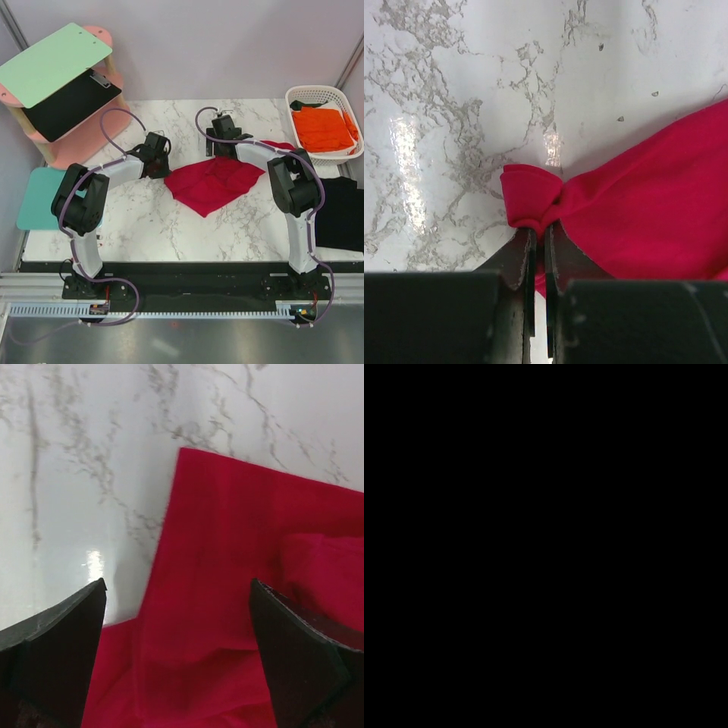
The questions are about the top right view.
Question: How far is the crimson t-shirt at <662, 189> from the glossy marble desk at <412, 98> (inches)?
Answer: 5.5

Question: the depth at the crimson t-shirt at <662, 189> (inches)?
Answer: 6.7

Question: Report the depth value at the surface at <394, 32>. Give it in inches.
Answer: 4.8

